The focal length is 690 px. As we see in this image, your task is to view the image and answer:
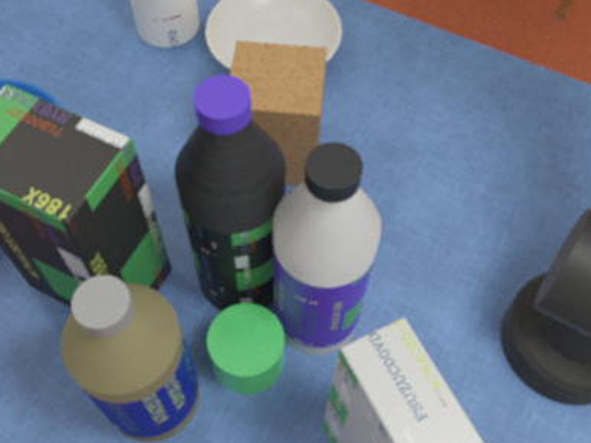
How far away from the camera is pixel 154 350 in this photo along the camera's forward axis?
14.86 inches

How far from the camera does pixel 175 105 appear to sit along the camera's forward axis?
0.631 m

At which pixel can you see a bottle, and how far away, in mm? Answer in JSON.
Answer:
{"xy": [230, 195], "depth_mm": 390}

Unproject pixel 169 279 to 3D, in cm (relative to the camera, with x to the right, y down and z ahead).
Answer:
(-10.0, 4.6, 54.1)

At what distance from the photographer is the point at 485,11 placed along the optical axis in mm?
1829

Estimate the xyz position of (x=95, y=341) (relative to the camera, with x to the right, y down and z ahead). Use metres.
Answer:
(-0.107, 0.064, 0.361)

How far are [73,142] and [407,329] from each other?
0.707ft

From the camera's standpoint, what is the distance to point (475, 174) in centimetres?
59.8

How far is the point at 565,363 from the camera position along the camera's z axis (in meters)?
0.477

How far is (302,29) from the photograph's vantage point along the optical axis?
67.6cm

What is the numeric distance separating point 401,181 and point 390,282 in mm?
96

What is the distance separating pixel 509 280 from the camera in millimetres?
547

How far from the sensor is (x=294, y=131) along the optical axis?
52.3 cm
